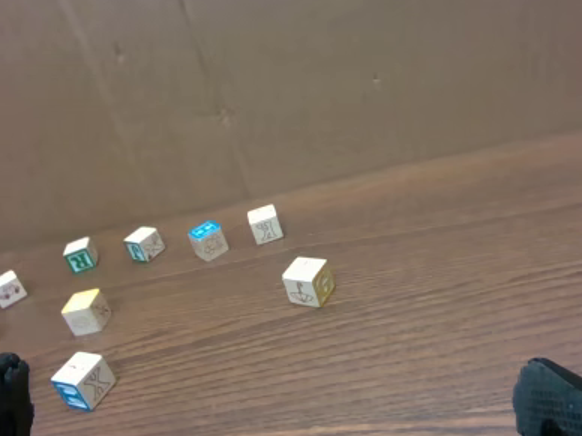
[request] From the viewpoint of this shot, is the spot at pixel (437, 104) under 80cm away? Return a boolean.
[reply] true
[request] The spot at pixel (435, 126) and the spot at pixel (195, 412): distance? Tell me briefly.
[reply] Looks like 41.6cm.
[request] Where along the depth axis is the spot at pixel (195, 412), counting from the camera? Tell me briefly.
[reply] It's about 34.7cm away.
[request] Could you figure out which of the spot at pixel (521, 146) and the spot at pixel (422, 411) is farther away? Tell me briefly.
[reply] It's the spot at pixel (521, 146).
[request] How far into the scene is the spot at pixel (134, 291), counting from the camera? Tell me briefly.
[reply] 52.5cm.
[request] Which is nearer in depth, the spot at pixel (435, 126) or the spot at pixel (572, 315)? Tell me briefly.
[reply] The spot at pixel (572, 315), it seems.
[request] I need the actual distance from the spot at pixel (422, 411) to the spot at pixel (134, 291), not the on-screen one. Tell me briefly.
[reply] Around 34.0cm, point to point.
